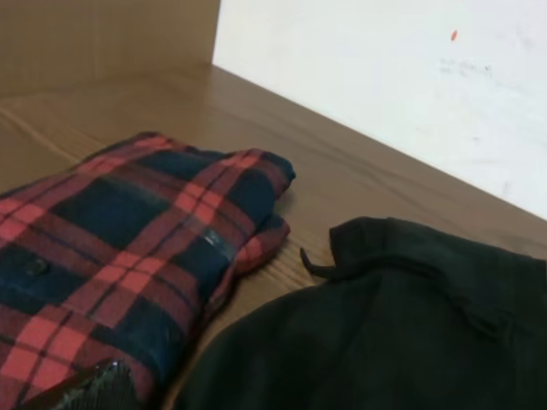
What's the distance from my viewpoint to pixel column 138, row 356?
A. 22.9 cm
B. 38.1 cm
A. 22.9 cm
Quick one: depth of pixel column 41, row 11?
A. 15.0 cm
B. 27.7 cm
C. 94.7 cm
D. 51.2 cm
D. 51.2 cm
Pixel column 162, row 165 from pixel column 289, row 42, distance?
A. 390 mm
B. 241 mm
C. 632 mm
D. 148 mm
A. 390 mm
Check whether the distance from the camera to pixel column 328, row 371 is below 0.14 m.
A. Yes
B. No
B. No
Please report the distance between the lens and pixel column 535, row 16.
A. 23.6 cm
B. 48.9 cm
B. 48.9 cm
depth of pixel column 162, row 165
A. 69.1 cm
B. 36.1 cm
B. 36.1 cm
